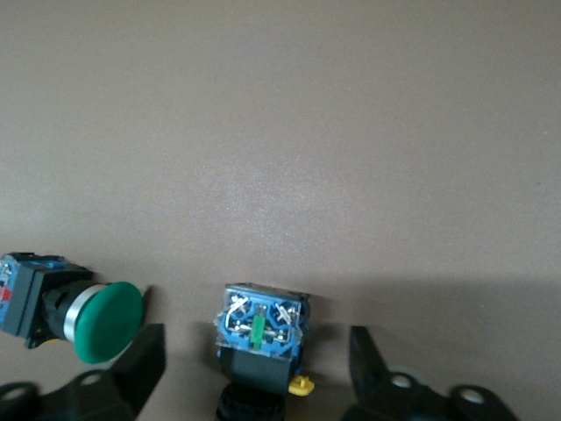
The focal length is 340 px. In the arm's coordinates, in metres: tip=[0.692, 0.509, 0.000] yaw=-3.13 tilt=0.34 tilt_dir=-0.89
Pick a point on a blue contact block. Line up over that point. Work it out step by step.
Blue contact block: at (260, 329)
Going straight down, the gripper lands at: (260, 335)
Offset right in the image ≈ 0.008 m
Offset up in the image ≈ 0.009 m
Image right, in the arm's axes = (cos(yaw), sin(yaw)) = (cos(-3.13), sin(-3.13)) = (-1.000, -0.012)
Image up, in the arm's axes = (-sin(yaw), cos(yaw)) = (0.012, -1.000)
Move = offset right × image right + offset up × image up = 0.008 × (-1.000, -0.012) + 0.009 × (0.012, -1.000) = (-0.008, -0.009) m
Goal = tip + move = (0.692, 0.509) + (-0.008, -0.009) = (0.684, 0.500) m
Distance to move = √((-0.008)² + (-0.009)²) = 0.012 m
Lined up to begin with (within 0.02 m)? 0.012 < 0.02, so yes
